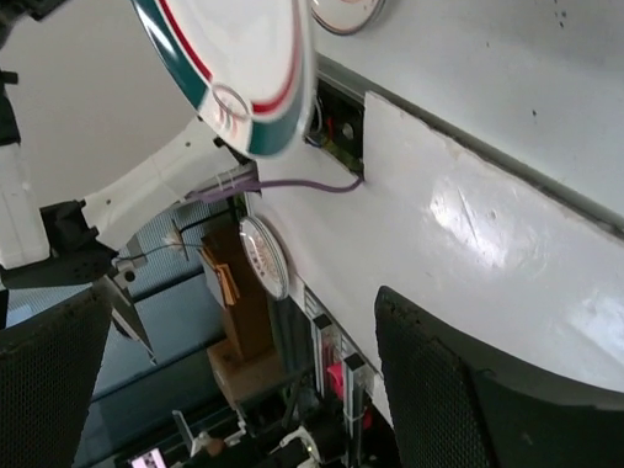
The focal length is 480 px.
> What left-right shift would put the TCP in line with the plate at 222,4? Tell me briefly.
Best guess: 1.2 cm left.
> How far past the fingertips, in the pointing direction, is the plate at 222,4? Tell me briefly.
12.8 cm in the pointing direction.
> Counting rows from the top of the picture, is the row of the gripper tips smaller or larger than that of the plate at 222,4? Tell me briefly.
The row number is larger for the gripper tips.
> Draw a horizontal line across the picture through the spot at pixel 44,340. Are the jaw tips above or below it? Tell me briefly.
The jaw tips appear above the spot at pixel 44,340 in the picture.
